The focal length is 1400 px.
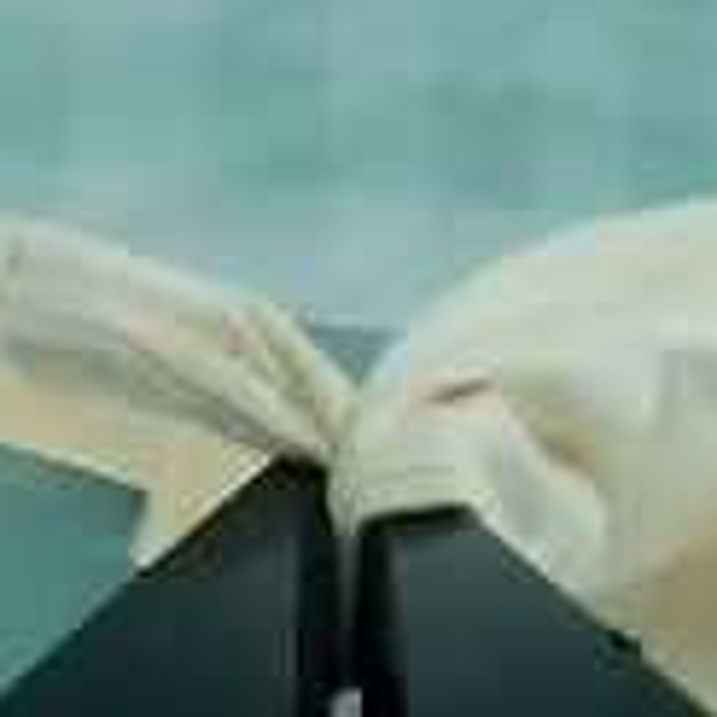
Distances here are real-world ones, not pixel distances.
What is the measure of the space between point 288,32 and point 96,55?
0.059 metres

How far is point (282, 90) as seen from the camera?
15.58 inches

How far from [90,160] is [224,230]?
4.2cm

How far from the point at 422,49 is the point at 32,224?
133mm

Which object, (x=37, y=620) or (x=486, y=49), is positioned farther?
(x=486, y=49)

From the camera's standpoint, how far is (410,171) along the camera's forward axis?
41.7cm

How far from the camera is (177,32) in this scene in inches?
14.97

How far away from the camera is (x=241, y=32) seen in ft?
1.278

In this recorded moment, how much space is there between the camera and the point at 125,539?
1.214 ft

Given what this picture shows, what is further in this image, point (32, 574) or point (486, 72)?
point (486, 72)

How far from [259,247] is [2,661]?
128mm

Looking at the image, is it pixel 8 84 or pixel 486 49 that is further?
pixel 486 49

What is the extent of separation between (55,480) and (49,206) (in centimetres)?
7.1

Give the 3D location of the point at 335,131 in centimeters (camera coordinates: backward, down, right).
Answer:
(-40.4, -6.6, -0.7)

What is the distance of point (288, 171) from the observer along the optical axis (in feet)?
1.299

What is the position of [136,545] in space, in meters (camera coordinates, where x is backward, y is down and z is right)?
(-0.372, 0.049, -0.058)

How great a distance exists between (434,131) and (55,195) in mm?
121

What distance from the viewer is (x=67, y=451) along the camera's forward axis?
361 mm

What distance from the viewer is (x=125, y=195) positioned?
14.62 inches

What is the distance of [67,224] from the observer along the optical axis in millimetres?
365

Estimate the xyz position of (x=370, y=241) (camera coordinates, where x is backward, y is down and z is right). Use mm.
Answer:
(-409, -34, 3)
